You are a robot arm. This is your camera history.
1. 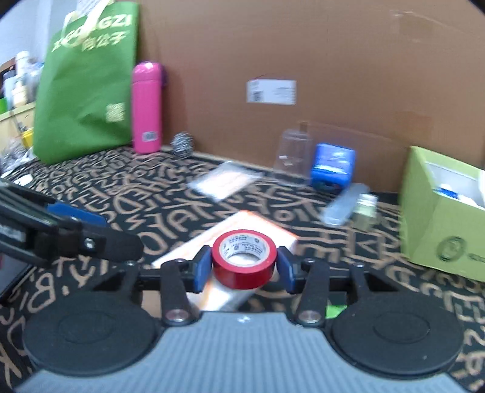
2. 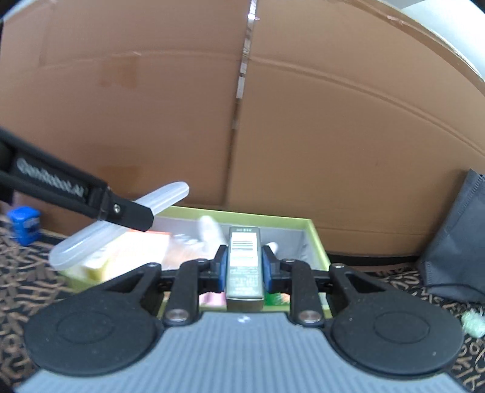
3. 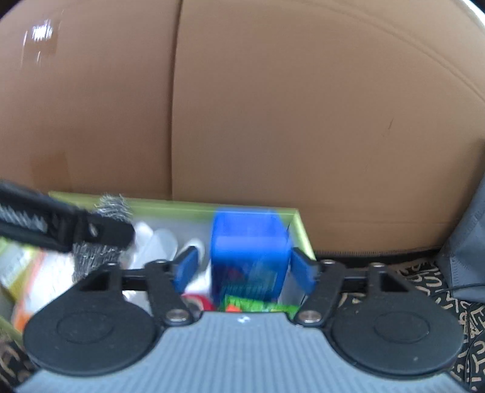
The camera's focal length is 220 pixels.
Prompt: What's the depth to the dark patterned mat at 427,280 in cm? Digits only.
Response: 23.3

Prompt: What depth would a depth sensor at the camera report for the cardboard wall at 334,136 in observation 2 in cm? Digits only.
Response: 27.8

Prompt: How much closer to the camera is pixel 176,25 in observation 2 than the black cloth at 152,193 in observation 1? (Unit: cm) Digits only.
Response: 8.4

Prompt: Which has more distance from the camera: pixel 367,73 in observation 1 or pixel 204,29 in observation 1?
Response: pixel 204,29 in observation 1

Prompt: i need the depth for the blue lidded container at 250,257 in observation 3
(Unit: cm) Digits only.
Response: 11.4

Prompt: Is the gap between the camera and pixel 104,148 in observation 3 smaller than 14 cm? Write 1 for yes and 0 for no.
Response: 0

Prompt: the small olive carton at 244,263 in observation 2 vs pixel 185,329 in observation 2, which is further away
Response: small olive carton at 244,263 in observation 2

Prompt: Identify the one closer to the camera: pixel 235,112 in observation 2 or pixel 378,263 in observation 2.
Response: pixel 235,112 in observation 2

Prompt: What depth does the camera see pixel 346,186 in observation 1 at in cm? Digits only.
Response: 31.4

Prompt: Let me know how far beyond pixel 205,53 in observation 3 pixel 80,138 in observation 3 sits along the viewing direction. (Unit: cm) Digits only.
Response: 2.6

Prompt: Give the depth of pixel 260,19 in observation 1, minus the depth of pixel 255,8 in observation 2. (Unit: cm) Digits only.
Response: 7.6

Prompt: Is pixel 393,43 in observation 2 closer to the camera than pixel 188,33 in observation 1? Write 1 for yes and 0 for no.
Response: 1

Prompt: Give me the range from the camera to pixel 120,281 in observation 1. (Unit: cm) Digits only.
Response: 7.6

